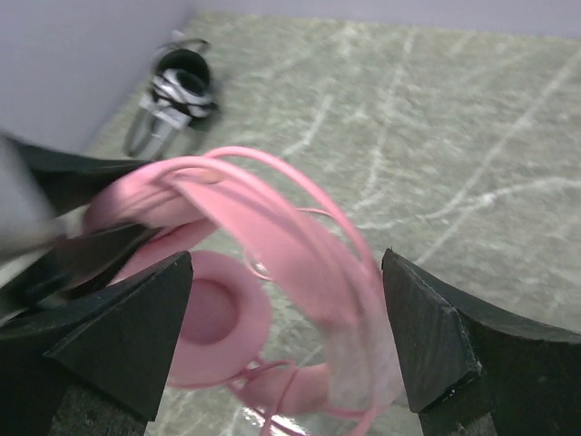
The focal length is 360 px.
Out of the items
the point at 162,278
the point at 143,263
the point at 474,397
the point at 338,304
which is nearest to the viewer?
the point at 474,397

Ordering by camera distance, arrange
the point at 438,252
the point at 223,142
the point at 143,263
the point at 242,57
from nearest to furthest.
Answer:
1. the point at 143,263
2. the point at 438,252
3. the point at 223,142
4. the point at 242,57

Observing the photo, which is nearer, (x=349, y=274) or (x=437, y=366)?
(x=437, y=366)

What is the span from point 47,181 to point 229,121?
488 millimetres

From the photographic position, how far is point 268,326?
0.275 metres

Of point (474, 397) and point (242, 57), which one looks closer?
point (474, 397)

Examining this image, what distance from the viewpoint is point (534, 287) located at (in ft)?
1.185

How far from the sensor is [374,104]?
53.7 cm

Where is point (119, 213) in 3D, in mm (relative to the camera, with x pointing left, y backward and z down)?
(98, -195, -2)

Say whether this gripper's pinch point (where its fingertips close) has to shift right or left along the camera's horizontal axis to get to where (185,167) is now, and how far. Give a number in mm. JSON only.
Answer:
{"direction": "left", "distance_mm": 52}

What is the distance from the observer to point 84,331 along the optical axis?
0.249ft

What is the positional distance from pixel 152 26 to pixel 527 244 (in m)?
0.834

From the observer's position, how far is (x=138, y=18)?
0.756m

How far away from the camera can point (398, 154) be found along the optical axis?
48.4cm

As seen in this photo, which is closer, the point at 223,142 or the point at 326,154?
the point at 326,154

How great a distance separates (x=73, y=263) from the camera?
0.148 meters

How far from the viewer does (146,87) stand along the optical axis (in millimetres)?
773

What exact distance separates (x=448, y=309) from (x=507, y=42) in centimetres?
56.8

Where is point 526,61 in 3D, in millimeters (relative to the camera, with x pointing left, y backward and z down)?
(-313, -483, -212)

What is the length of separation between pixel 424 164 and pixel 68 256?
0.420m

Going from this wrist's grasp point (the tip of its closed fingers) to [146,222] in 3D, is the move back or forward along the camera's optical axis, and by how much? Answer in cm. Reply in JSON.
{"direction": "forward", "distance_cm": 5.0}

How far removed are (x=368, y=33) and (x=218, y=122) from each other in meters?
0.303

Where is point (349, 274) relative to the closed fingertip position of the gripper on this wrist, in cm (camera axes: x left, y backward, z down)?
(-2.9, -0.8, 0.7)

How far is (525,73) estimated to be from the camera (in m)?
0.475

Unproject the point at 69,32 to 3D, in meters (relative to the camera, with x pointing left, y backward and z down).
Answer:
(0.428, -0.662, -0.345)

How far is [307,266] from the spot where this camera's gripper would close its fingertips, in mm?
12

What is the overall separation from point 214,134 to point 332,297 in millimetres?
529
